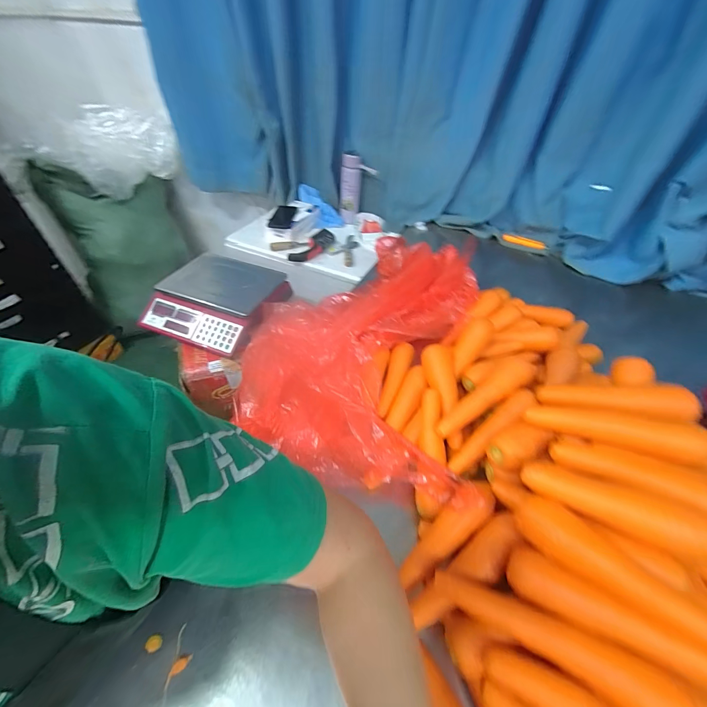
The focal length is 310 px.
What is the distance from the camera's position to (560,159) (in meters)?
0.88

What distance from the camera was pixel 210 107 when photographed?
1.31 m

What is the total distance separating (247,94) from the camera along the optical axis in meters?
1.18

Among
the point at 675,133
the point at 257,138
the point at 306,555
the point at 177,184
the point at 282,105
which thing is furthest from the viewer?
the point at 177,184

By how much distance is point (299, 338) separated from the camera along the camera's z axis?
0.60 m

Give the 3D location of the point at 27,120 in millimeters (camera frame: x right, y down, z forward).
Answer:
(-1208, -864, 1164)

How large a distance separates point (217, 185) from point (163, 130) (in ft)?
0.98

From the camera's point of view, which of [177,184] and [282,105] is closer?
[282,105]

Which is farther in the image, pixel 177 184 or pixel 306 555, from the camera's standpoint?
pixel 177 184

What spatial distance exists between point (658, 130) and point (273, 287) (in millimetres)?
1001

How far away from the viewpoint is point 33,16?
1.33 m

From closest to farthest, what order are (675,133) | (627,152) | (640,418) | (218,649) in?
(218,649) → (640,418) → (675,133) → (627,152)

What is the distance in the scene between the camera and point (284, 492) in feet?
0.71

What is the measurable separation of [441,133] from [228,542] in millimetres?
1226

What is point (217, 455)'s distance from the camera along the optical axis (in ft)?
0.61

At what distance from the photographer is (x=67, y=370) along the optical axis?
15.0cm

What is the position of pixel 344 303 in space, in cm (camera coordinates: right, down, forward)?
(-1.9, -11.1, 69.0)

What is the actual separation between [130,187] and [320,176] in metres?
0.82

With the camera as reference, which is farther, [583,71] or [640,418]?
[583,71]

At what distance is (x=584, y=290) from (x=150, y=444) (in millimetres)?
1148

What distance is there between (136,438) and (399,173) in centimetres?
120.3

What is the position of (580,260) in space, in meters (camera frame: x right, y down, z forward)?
(0.696, -0.285, 0.965)

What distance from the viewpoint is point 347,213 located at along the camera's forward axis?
120.4cm
